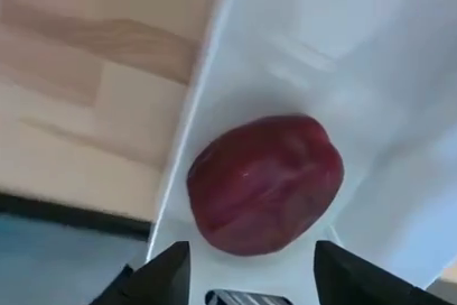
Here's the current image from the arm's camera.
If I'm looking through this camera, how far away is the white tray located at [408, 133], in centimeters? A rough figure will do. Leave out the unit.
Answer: 21
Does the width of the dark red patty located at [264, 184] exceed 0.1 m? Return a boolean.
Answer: false
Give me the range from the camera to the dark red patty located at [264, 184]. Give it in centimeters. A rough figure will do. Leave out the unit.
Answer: 18
